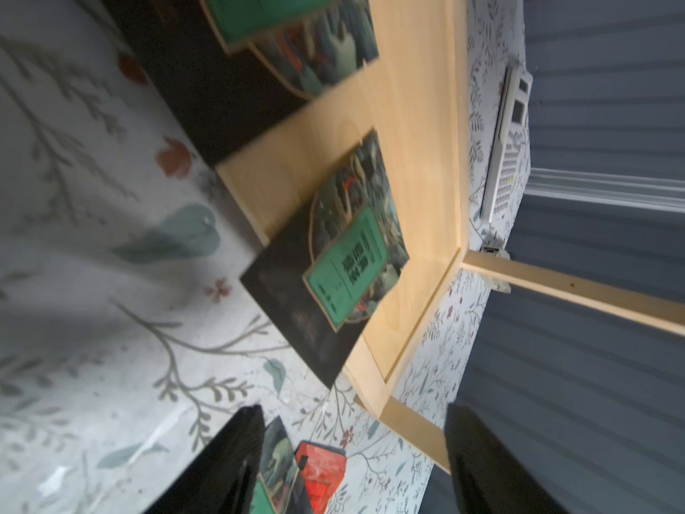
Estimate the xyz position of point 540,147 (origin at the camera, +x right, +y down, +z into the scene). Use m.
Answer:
(0.381, -0.197, 0.540)

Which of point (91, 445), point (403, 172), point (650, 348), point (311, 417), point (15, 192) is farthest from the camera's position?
point (650, 348)

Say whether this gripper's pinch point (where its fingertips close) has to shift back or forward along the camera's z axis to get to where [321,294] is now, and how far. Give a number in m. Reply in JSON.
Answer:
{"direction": "forward", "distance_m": 0.032}

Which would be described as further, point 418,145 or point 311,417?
point 311,417

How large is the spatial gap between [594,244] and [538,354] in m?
0.22

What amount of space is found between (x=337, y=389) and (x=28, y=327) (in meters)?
0.17

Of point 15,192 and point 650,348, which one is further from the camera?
point 650,348

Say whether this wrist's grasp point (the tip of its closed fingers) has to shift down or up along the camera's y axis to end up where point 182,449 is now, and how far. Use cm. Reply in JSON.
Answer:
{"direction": "down", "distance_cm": 2.8}

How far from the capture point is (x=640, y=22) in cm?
30.9

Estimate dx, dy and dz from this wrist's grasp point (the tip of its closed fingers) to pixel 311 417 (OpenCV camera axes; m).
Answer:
(-0.024, 0.052, 0.102)

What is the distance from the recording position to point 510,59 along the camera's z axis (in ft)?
1.07

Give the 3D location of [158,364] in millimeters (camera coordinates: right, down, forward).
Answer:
(-69, 38, 112)

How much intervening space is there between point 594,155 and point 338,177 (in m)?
0.60

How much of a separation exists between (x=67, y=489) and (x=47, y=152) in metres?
0.10

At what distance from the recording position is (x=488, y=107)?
1.008 ft

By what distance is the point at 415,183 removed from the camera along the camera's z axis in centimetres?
18.2

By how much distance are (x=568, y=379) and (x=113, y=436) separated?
2.108ft

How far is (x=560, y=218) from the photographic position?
0.58 m

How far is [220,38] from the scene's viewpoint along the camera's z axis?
76 mm

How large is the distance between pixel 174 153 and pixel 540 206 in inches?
27.70

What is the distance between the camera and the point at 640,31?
1.035 feet

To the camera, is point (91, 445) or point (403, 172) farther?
point (403, 172)

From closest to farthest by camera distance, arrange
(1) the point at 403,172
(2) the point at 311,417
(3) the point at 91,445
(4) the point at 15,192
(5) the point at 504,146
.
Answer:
1. (4) the point at 15,192
2. (3) the point at 91,445
3. (1) the point at 403,172
4. (2) the point at 311,417
5. (5) the point at 504,146

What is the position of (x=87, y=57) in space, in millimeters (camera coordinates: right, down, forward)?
(-67, -49, 78)

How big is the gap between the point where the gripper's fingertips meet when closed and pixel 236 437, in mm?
36

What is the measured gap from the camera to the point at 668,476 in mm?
411

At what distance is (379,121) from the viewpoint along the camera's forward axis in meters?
0.14
